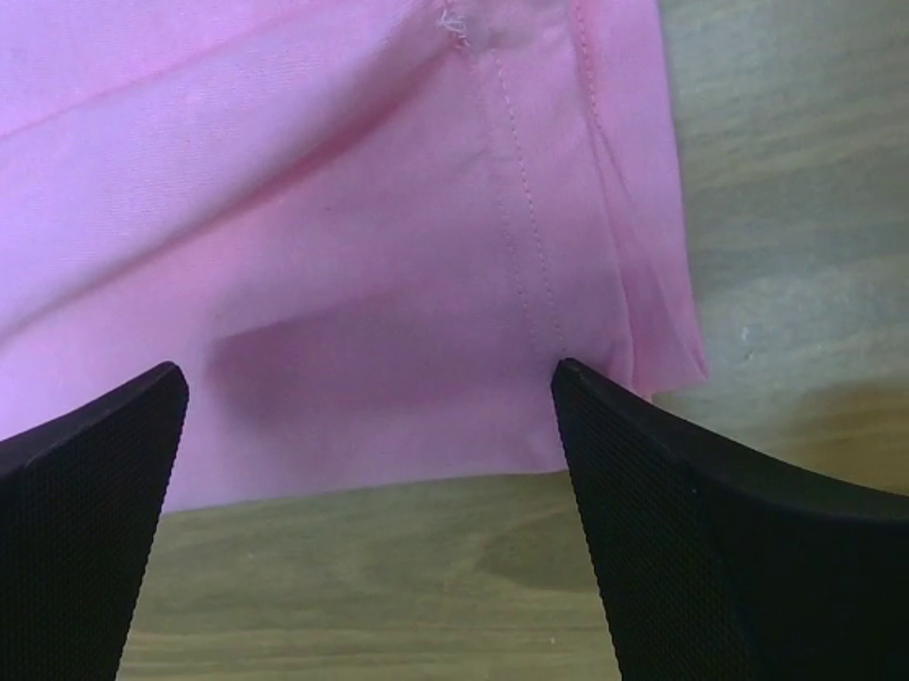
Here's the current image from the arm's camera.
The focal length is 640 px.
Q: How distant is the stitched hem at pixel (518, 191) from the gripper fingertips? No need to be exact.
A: 55 mm from the fingertips.
